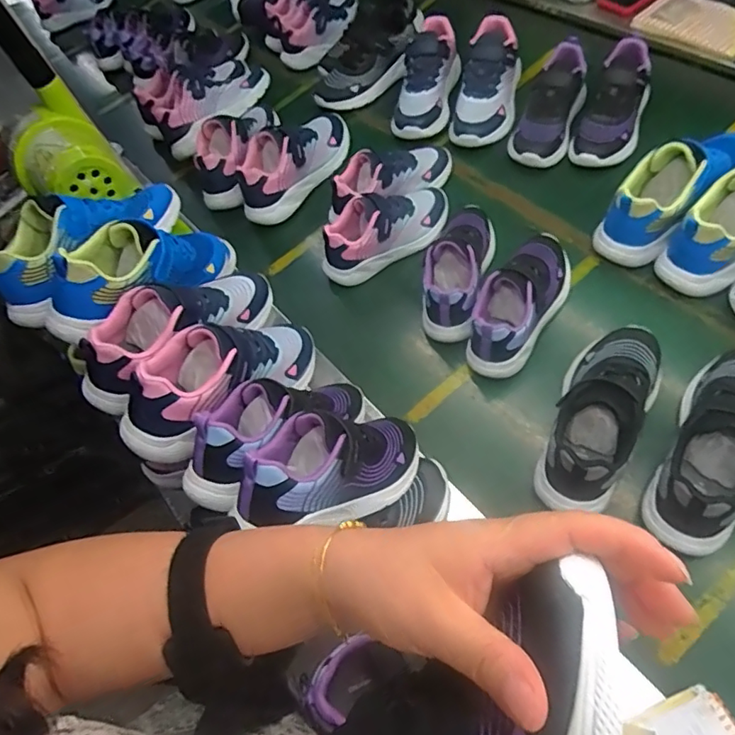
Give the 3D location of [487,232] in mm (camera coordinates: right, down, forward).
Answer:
(168, -187, 743)

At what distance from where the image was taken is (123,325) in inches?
22.59

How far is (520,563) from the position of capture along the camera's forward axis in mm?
209

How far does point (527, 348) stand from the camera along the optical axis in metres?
0.651

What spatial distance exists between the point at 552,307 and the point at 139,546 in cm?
55.6

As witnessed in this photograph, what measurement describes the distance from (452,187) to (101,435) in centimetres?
93.3

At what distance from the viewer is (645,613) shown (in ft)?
0.701

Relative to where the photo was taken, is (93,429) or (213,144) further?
(93,429)

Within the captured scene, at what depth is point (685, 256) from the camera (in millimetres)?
623

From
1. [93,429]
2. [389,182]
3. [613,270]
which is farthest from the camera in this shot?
[93,429]

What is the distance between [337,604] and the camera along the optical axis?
242mm

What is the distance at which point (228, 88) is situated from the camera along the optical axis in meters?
0.964

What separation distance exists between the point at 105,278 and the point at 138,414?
0.166 metres

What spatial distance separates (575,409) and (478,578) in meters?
0.372

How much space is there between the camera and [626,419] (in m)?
0.521

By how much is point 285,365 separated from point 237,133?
50.8 centimetres

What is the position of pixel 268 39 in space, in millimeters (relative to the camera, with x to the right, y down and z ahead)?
(-197, -656, 1073)

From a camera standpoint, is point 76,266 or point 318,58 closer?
point 76,266

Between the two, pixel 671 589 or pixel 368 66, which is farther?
pixel 368 66

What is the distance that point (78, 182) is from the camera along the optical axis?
27.66 inches

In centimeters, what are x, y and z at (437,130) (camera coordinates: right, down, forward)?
(11.6, -39.1, 88.5)

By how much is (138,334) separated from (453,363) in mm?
385

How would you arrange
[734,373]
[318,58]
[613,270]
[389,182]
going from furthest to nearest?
[318,58] → [389,182] → [613,270] → [734,373]
